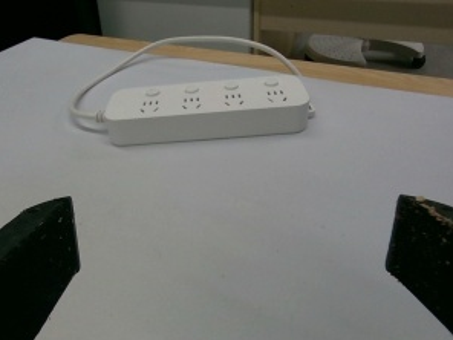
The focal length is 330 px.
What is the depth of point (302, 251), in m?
0.224
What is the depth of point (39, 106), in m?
0.423
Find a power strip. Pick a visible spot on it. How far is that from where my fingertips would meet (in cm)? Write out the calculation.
Where the fingertips would meet: at (224, 209), depth ≈ 11.2 cm
Power strip: at (254, 106), depth ≈ 31.4 cm
Forward = object depth − fingertip depth = 31.4 − 11.2 = 20.2 cm
Right of the fingertips ≈ 4.5 cm
Down from the fingertips ≈ -8.2 cm
Straight-line distance = √(forward² + right² + down²) = √(20.2² + 4.5² + (-8.2)²) = 22.3 cm
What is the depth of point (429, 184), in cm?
26.2
